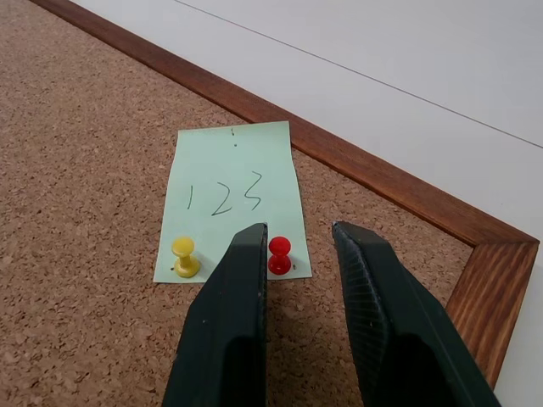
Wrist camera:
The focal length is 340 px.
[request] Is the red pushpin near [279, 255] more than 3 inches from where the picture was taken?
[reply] yes
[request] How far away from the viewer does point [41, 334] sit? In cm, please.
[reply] ~9.1 centimetres
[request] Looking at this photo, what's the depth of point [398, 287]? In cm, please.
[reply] ~6.6 centimetres
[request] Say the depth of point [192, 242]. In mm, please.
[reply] ~99 millimetres
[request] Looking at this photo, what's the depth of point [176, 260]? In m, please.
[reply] ~0.106 metres
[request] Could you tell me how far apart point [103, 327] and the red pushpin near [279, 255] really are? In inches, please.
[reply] ~2.1 inches
